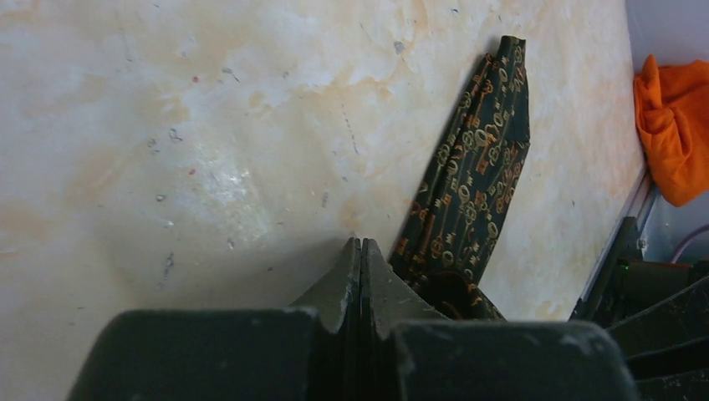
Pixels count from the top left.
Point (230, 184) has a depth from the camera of 4.7 in.
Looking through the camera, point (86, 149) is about 3.7 in away.
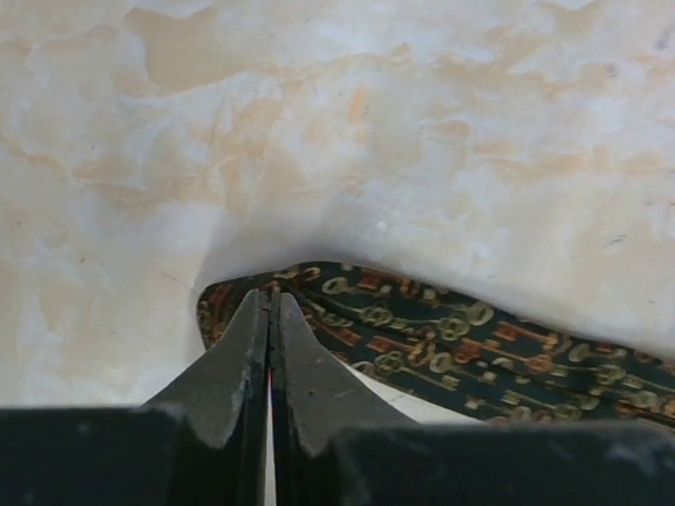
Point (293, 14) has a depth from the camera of 8.1 in.
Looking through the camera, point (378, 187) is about 8.9 in away.
